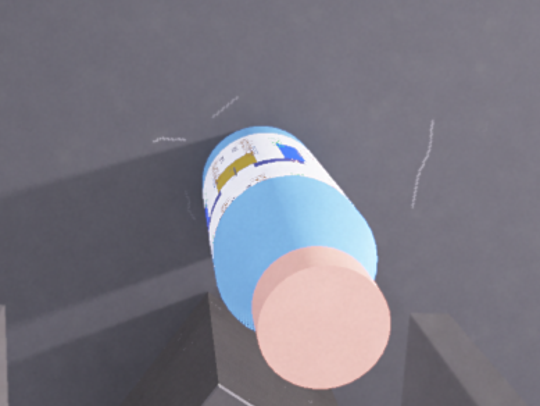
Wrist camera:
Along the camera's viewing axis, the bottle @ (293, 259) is 18.0 cm out.
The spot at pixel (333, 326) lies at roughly 17.8 cm from the camera.
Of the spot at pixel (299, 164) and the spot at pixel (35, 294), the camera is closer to the spot at pixel (299, 164).
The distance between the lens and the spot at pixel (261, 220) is 20.2 cm.
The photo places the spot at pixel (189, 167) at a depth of 30.0 cm.
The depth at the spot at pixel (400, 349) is 33.2 cm.
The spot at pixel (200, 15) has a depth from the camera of 28.6 cm.
